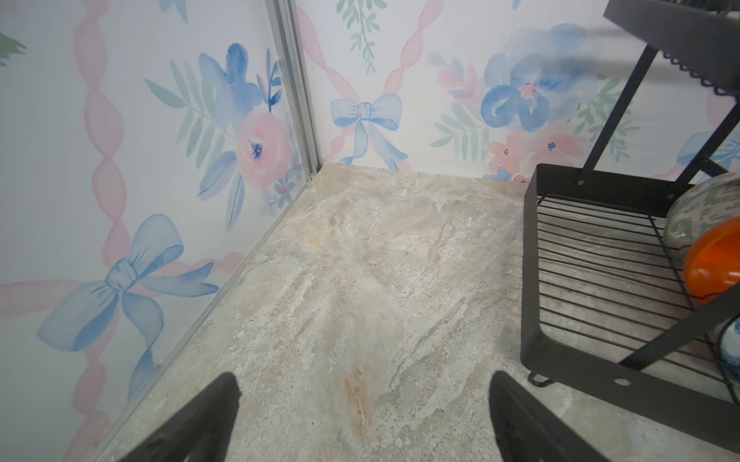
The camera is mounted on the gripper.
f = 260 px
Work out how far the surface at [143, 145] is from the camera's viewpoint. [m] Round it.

About 0.27 metres from the camera.

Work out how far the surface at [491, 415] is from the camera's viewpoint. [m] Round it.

About 0.09 metres from the camera.

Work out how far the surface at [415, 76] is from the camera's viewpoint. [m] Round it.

About 0.44 metres from the camera.

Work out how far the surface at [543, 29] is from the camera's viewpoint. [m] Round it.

About 0.36 metres from the camera.

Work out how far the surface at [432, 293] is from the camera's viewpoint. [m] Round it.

About 0.32 metres from the camera.

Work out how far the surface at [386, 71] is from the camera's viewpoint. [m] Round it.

About 0.44 metres from the camera.

